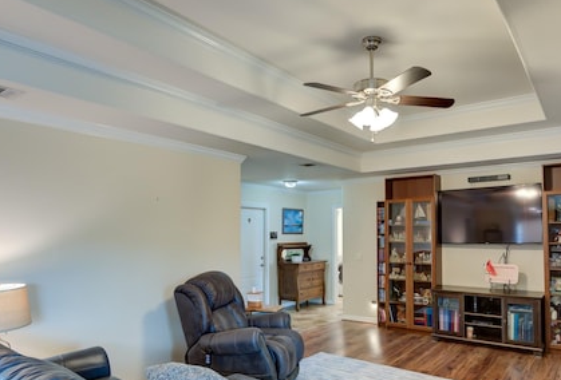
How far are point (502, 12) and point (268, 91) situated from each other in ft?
6.40

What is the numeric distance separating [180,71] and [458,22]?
1958 millimetres

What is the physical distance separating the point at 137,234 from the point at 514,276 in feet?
14.5

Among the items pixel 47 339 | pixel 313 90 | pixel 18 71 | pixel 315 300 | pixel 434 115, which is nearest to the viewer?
pixel 18 71

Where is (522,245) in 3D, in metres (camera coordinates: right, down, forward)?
(3.24, 0.74, 4.97)

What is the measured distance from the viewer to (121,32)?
2586mm

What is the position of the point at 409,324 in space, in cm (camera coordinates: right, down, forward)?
(195, 203, 573)

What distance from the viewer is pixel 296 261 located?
7.93 meters

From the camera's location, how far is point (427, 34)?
9.54 feet

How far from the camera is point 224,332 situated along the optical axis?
3490mm

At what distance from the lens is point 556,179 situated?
189 inches

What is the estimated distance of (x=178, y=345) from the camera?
4264mm

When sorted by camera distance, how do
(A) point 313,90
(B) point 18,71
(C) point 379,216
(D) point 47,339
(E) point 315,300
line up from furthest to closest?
(E) point 315,300 > (C) point 379,216 > (A) point 313,90 > (D) point 47,339 > (B) point 18,71

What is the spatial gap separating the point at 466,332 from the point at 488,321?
315mm

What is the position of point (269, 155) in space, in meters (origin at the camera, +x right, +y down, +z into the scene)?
(-0.10, -0.39, 4.81)

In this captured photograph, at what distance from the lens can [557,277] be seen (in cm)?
465

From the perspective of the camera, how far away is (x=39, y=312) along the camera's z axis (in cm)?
336

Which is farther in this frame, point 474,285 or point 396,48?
point 474,285

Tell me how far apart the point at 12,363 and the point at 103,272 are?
1.90 meters

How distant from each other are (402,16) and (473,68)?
45.0 inches

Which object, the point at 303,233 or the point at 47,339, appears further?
the point at 303,233

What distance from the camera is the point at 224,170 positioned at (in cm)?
487
